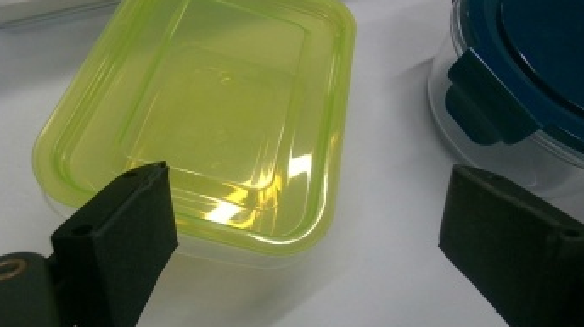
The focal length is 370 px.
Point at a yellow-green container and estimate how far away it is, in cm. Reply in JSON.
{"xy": [204, 110], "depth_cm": 20.9}
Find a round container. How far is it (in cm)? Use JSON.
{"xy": [554, 85], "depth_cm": 17.2}
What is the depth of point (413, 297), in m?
0.185
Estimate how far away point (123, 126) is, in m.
0.194
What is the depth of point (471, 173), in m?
0.095
